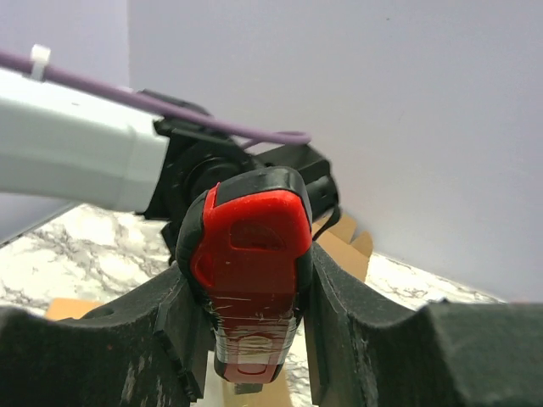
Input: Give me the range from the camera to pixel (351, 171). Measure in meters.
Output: 0.777 meters
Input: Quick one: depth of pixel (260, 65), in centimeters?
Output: 73.3 centimeters
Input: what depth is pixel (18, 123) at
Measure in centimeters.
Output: 14.0 centimeters
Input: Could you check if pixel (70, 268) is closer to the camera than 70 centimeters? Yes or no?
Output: yes
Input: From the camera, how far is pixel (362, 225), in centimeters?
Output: 82.9 centimeters
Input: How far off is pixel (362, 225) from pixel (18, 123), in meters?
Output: 0.768 meters
